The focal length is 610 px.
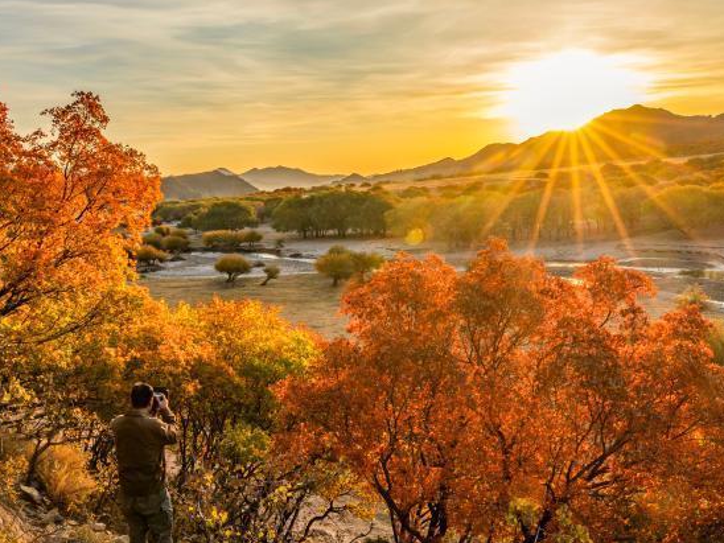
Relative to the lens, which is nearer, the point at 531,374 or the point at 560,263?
the point at 531,374

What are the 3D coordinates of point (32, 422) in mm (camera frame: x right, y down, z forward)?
(-8734, 3993, 15413)

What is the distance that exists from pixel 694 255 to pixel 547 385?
245 feet

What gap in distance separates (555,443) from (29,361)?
432 inches

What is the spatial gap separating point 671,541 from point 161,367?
1080 centimetres

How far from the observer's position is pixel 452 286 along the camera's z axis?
12987mm

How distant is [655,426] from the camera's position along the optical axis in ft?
36.0

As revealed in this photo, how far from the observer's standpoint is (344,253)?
235ft

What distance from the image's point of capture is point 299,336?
55.8ft

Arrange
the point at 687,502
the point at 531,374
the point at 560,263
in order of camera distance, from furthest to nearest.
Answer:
the point at 560,263
the point at 531,374
the point at 687,502

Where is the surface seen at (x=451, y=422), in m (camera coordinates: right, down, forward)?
(1.72, 2.94, 11.75)

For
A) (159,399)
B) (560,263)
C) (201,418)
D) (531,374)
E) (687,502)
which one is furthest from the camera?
(560,263)

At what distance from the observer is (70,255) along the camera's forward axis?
47.3 ft

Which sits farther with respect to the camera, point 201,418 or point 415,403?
point 201,418

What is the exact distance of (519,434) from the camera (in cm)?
1172

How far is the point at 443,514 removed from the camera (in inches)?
496

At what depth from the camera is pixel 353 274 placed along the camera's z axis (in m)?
66.0

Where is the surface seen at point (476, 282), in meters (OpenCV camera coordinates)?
(2.30, 0.23, 12.47)

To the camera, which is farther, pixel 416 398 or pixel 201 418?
pixel 201 418

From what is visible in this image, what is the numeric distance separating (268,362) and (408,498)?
510 cm

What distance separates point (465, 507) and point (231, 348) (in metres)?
7.18

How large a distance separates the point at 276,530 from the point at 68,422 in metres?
5.15

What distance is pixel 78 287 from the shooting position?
14.2 metres
